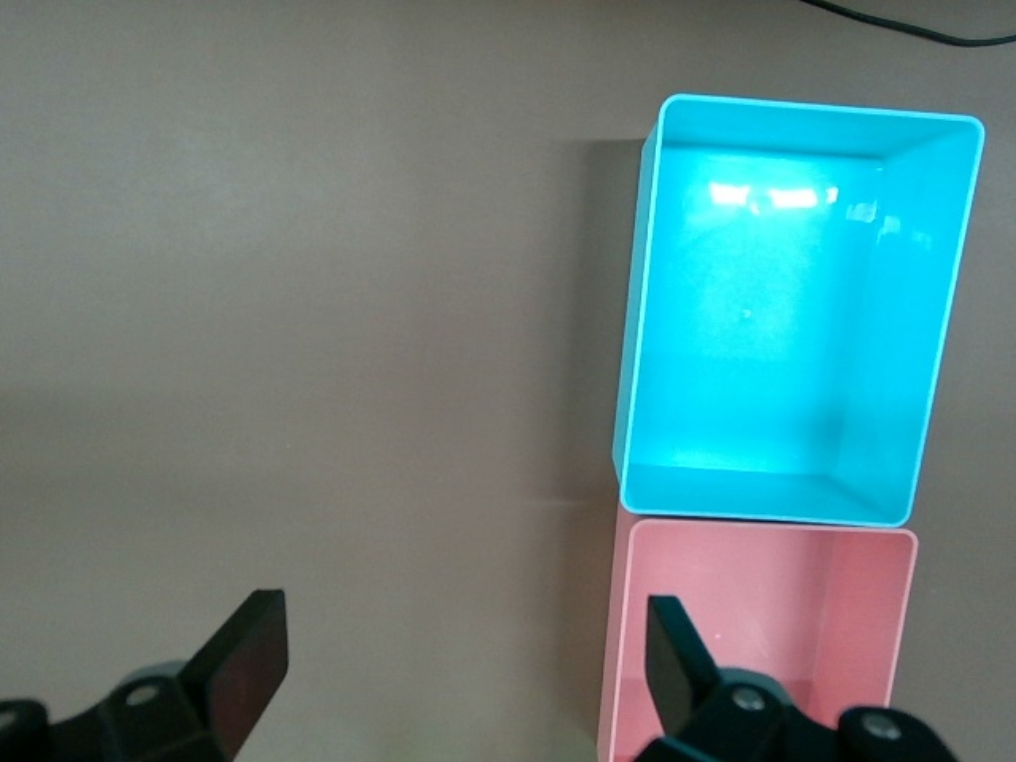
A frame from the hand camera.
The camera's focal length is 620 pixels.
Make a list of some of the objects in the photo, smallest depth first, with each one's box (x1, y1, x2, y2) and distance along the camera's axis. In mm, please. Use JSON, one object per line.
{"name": "blue plastic bin", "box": [613, 95, 983, 527], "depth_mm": 561}
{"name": "pink plastic bin", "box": [598, 508, 918, 762], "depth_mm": 619}

